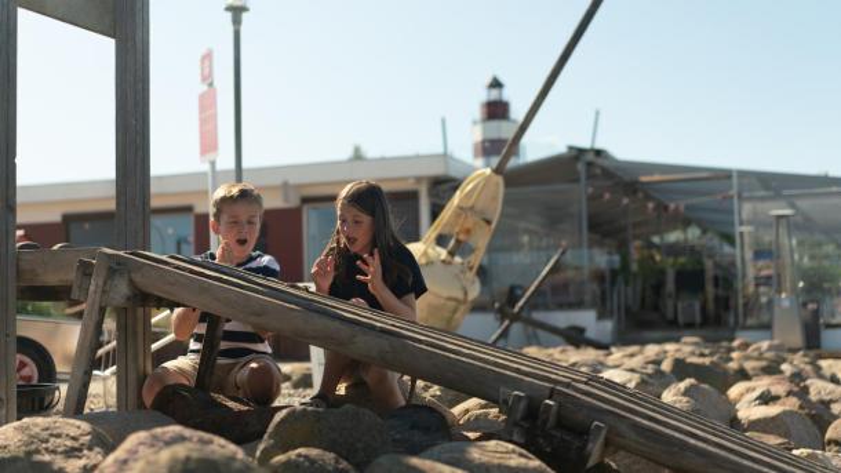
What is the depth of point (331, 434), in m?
3.61
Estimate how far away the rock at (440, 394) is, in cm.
734.8
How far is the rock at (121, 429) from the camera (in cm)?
411.7
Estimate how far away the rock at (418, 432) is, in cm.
410.2
